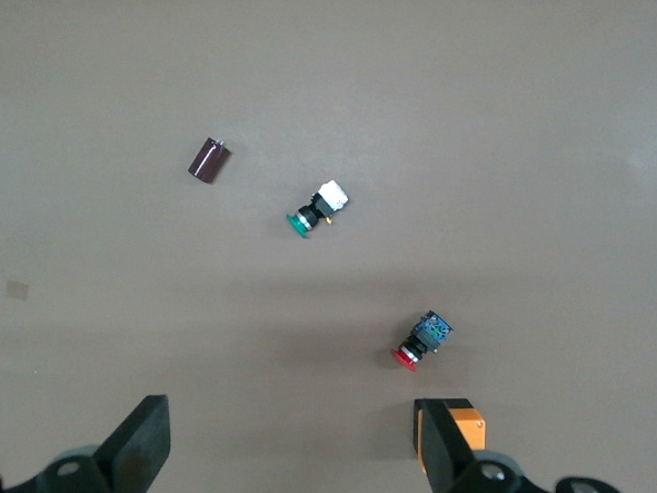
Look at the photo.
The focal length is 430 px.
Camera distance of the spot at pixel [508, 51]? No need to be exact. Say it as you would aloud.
twenty-two inches
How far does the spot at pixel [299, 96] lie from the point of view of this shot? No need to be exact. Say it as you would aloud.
twenty-two inches
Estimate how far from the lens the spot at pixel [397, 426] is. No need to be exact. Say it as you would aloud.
twenty-four inches
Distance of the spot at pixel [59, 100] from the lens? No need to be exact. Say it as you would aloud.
twenty-two inches
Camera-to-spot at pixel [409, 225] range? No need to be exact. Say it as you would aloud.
twenty-two inches
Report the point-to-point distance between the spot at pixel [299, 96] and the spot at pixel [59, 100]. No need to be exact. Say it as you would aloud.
twelve inches
